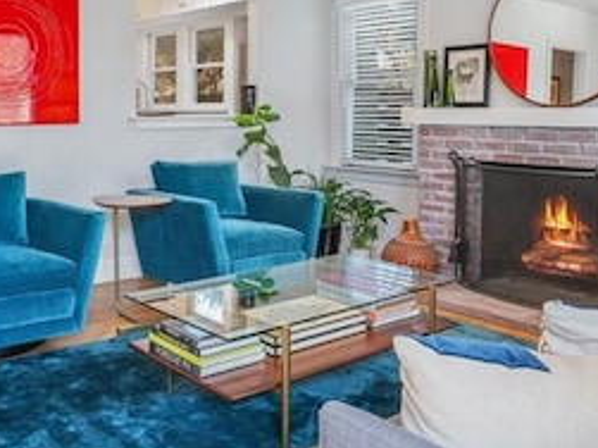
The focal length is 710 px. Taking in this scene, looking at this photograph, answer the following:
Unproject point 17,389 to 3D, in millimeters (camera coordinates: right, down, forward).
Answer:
(-1099, 632, 2759)

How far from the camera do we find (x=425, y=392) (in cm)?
112

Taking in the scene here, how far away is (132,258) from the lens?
15.1ft

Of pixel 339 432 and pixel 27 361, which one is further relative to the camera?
pixel 27 361

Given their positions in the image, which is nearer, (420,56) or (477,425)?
(477,425)

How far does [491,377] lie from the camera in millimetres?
1102

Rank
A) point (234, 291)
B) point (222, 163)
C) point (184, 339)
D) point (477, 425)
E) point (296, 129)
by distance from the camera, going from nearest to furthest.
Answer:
point (477, 425) → point (184, 339) → point (234, 291) → point (222, 163) → point (296, 129)

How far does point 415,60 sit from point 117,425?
3422 mm

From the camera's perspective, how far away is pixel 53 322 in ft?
10.3

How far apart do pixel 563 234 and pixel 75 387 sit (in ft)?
9.21

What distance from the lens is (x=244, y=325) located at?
249 cm

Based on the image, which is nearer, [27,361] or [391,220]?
[27,361]

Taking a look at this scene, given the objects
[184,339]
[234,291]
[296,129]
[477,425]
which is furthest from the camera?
[296,129]

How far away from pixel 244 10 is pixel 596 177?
337cm

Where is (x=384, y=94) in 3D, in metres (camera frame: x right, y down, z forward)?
(0.62, -0.98, 5.28)

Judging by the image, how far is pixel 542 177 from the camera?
4263 mm

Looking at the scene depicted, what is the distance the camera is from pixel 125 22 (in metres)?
4.31

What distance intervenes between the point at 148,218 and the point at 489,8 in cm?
250

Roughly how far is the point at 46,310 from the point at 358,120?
308cm

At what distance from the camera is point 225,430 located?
252 centimetres

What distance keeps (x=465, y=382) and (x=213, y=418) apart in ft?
5.43

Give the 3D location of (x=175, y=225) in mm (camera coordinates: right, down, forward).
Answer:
(-704, -4, 3944)

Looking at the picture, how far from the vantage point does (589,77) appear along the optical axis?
415cm
